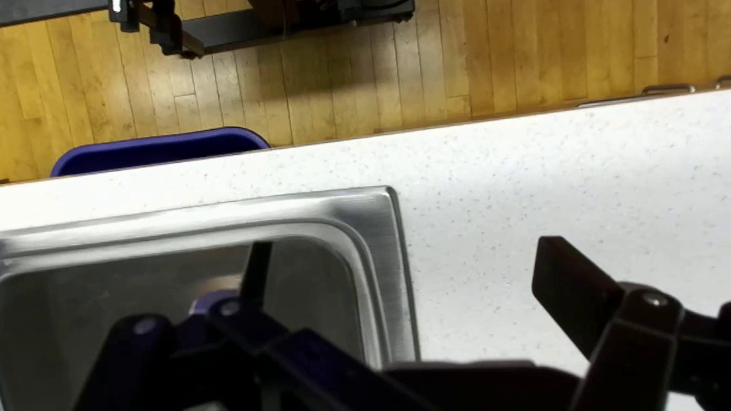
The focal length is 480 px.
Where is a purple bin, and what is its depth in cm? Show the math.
Location: (164, 151)
Endpoints: (55, 163), (261, 136)
Span in pixels = sqrt((261 - 55)^2 + (163 - 136)^2) = 208 px
True span ≈ 34.9 cm
Depth = focal length * true span / span in pixels = 480 * 34.9 / 208 = 80.5 cm
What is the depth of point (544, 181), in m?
0.411
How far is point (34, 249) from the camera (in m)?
0.439
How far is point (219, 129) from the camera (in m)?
0.779
